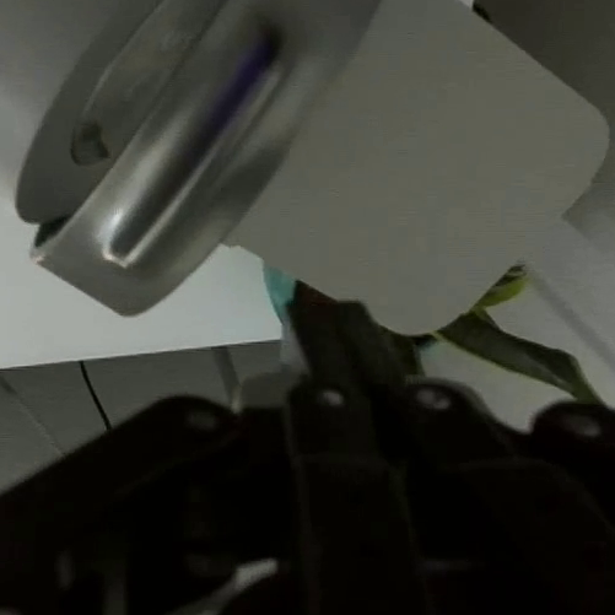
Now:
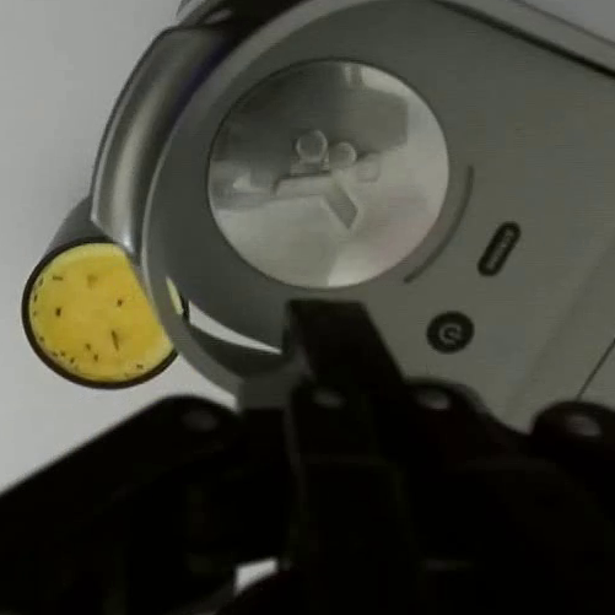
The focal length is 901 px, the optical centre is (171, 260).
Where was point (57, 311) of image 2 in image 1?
out of view
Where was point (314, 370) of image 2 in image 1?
on the gripper
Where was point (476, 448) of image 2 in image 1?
on the gripper
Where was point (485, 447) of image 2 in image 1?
on the gripper
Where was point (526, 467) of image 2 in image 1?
on the gripper
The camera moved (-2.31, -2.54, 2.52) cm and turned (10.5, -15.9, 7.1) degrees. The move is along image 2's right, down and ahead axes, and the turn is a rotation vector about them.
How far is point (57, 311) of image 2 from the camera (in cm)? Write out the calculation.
In image 1: out of view, so can't triangulate
Depth by eye ≈ 49.0 cm
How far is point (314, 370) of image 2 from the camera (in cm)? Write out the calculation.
In image 1: it moves with the camera, so can't triangulate
Depth by eye ≈ 14.1 cm
